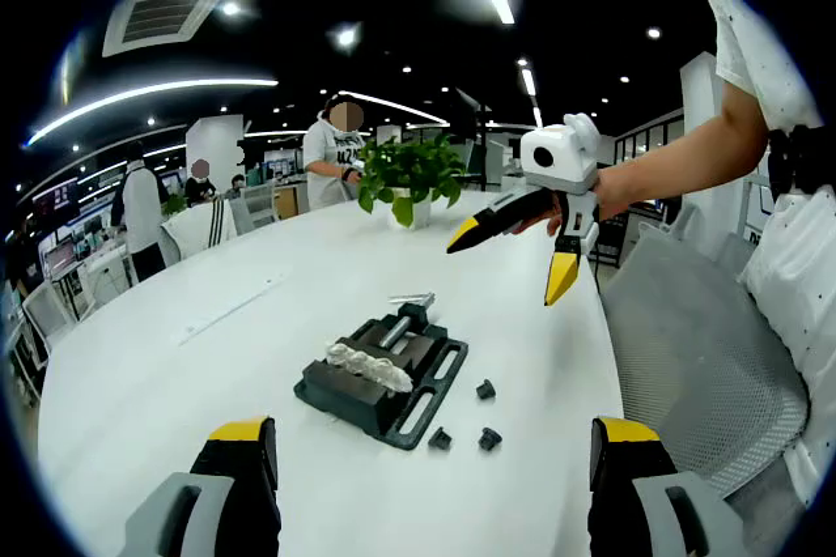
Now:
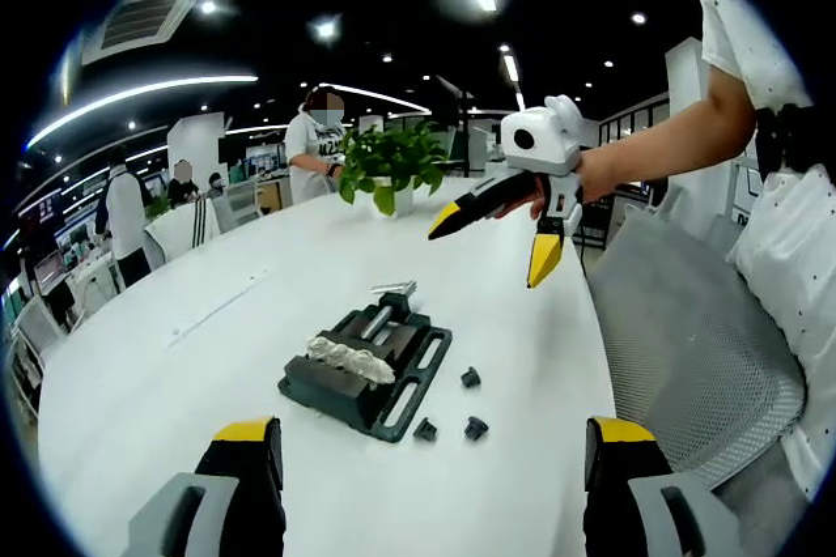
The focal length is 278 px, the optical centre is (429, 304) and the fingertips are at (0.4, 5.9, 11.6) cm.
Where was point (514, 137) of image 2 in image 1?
[534, 155]
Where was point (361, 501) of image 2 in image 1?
[372, 506]
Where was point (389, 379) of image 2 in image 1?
[406, 388]
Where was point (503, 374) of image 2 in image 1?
[517, 387]
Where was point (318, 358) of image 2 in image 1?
[337, 364]
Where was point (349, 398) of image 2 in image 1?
[367, 404]
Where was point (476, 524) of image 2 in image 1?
[485, 532]
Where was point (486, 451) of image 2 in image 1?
[499, 461]
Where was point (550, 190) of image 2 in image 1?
[567, 208]
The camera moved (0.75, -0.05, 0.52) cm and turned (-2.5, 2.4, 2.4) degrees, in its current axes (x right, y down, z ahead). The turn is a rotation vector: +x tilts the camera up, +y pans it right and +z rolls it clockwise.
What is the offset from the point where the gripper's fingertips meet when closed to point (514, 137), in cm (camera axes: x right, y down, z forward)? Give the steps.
In image 1: (534, 155)
Lens distortion: too large to triangulate
Estimated depth ≈ 22.5 cm
Right of the camera ≈ 8.2 cm
Down from the camera ≈ -16.1 cm
From the fingertips = (right, down, depth) − fingertips = (8.2, -16.1, 22.5) − (0.4, 5.9, 11.6) = (7.8, -22.0, 10.9) cm
Between the fingers? no
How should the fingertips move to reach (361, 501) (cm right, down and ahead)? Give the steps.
In image 1: (372, 506)
Lens distortion: too large to triangulate
Estimated depth ≈ 15.6 cm
Right of the camera ≈ -4.8 cm
Down from the camera ≈ 14.1 cm
From the fingertips = (right, down, depth) − fingertips = (-4.8, 14.1, 15.6) − (0.4, 5.9, 11.6) = (-5.2, 8.2, 4.0) cm
Between the fingers? no
